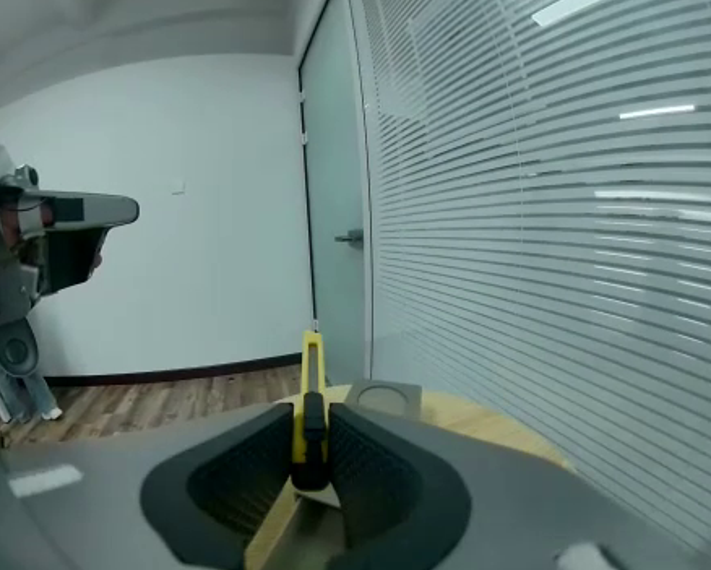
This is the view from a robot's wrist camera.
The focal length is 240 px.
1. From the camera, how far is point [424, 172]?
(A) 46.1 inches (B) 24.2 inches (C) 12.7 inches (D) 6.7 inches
(B) 24.2 inches
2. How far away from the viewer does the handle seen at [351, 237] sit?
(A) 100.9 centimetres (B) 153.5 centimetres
(A) 100.9 centimetres
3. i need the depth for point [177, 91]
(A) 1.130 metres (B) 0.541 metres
(A) 1.130 metres
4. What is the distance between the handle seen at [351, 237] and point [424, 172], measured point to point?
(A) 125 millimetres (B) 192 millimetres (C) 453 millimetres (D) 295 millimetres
(C) 453 millimetres
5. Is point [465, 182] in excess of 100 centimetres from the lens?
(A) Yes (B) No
(B) No
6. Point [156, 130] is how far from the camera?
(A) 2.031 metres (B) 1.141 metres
(B) 1.141 metres
